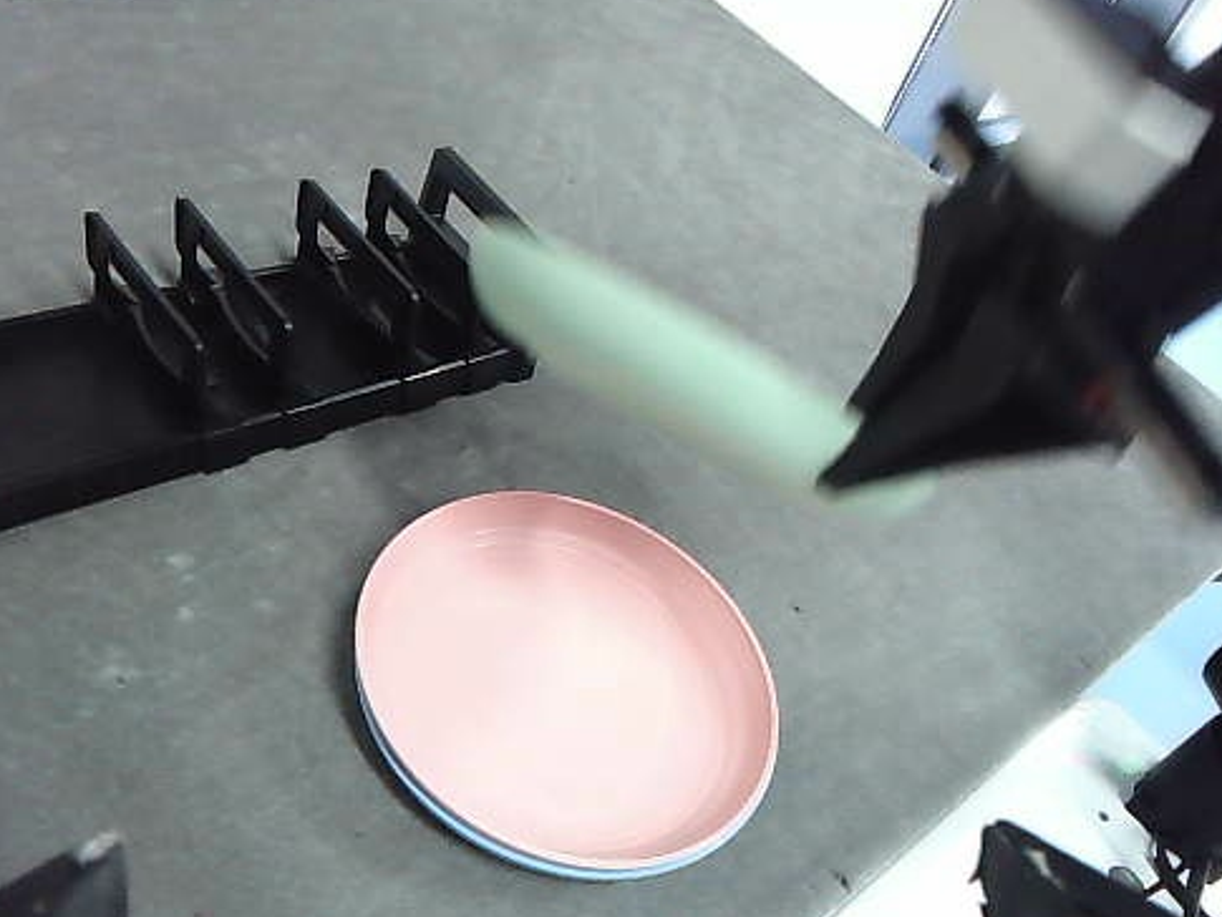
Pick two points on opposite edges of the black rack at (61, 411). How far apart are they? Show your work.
Physical span: about 13.4 cm
Opposite edges: (83, 232), (160, 482)
Apparent span = sqrt((160 - 83)^2 + (482 - 232)^2) = 262 px
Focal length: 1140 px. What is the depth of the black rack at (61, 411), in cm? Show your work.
Depth = focal length * physical span / apparent span = 1140 * 13.4 / 262 = 58.3 cm
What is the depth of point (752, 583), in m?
0.64
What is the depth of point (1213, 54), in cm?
31.6
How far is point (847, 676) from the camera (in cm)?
61.0
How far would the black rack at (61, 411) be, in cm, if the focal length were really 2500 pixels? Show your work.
Depth = focal length * physical span / apparent span = 2500 * 13.4 / 262 = 127.9 cm
